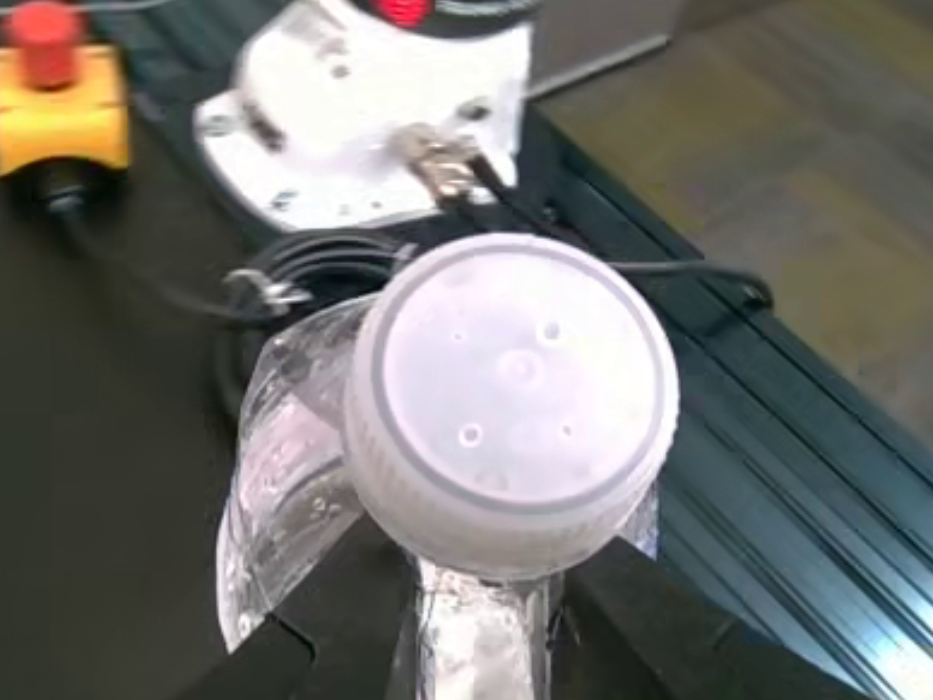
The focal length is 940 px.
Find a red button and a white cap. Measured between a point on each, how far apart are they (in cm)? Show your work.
Red button: at (46, 32), depth ~ 50.7 cm
White cap: at (510, 412), depth ~ 7.8 cm
Difference across the image ~ 27.1 cm
Depth difference = 50.7 - 7.8 = 42.9 cm
Straight-line distance = sqrt(difference across the image**2 + depth difference**2) = sqrt(27.1**2 + 42.9**2) = 50.7 cm
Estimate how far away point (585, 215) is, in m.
0.621
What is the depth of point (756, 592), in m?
0.462
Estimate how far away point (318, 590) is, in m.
0.078
